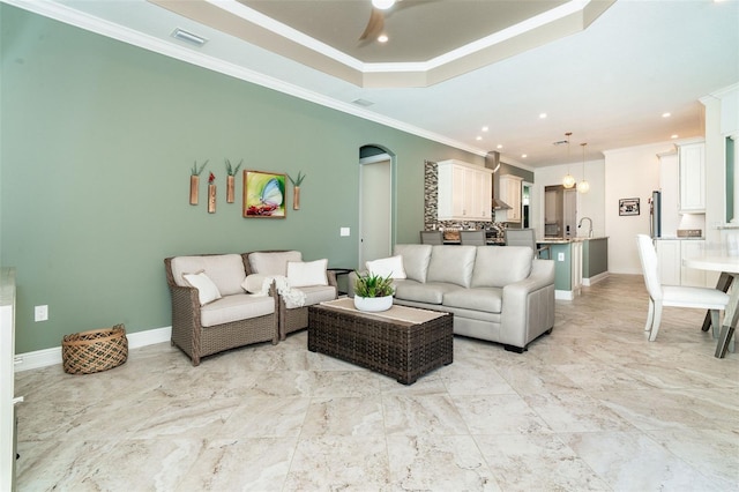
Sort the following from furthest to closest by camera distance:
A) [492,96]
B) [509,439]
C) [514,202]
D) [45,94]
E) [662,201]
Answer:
[514,202] > [662,201] > [492,96] > [45,94] > [509,439]

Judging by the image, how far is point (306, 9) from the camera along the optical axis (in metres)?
3.30

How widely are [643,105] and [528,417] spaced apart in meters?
5.40

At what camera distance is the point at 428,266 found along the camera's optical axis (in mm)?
4254

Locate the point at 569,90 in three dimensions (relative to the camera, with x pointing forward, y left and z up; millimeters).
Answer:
(4570, -2587, 2006)

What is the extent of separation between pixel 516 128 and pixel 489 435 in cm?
579

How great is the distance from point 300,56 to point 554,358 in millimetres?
3884

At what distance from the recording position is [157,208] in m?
3.41

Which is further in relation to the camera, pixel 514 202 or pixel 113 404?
pixel 514 202

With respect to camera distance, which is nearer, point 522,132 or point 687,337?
point 687,337

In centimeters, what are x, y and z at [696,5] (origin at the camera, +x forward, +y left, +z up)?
(295, -272, 200)

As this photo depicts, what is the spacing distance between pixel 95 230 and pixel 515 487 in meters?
3.57

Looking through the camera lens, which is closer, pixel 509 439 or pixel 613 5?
pixel 509 439

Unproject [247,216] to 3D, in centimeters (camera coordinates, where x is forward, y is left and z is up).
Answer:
(408, 140, 34)

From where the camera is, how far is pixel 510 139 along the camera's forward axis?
23.1 ft

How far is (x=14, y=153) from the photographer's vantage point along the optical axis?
270cm

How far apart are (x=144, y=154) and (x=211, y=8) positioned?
1441 mm

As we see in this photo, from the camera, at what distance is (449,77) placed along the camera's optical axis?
425 centimetres

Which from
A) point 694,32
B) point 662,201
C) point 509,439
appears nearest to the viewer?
point 509,439

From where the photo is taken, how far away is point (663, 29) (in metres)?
3.25

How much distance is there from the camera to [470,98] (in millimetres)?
4891

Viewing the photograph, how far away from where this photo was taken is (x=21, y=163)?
2.73m

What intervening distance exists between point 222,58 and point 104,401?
3293 mm
